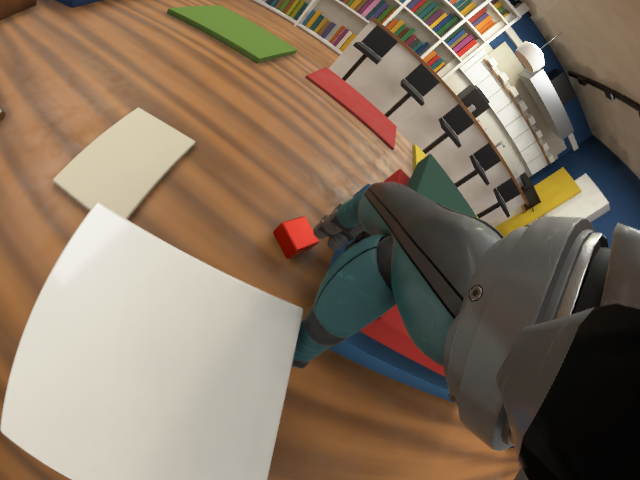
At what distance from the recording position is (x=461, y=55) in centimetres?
305.4

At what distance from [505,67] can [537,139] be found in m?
1.624

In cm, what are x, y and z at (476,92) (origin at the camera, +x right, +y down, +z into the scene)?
(241.3, -227.4, 288.8)

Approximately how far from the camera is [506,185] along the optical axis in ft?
9.067

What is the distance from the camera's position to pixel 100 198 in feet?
0.497

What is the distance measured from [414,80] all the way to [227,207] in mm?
2968

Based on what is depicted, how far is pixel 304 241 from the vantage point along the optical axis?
241 mm

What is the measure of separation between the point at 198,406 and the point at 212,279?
5.2 cm

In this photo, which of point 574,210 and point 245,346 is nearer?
point 245,346

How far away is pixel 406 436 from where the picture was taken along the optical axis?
8.85 inches

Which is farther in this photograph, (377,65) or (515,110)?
(515,110)

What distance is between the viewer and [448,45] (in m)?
3.015

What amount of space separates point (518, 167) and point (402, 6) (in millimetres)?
4122

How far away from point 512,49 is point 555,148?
2.329m

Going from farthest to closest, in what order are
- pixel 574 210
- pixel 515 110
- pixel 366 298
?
pixel 515 110
pixel 574 210
pixel 366 298

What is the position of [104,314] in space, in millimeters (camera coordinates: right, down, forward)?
(-78, 27, 65)

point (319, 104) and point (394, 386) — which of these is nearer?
point (394, 386)

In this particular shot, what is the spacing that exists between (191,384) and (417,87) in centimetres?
312.9

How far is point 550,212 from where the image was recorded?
131.53 inches

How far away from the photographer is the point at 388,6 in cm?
287.2

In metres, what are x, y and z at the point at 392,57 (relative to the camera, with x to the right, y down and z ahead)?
(0.898, -2.260, 2.458)

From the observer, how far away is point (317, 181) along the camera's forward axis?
1.079ft

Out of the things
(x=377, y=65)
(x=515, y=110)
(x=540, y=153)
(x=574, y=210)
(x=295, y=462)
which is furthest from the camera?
(x=540, y=153)
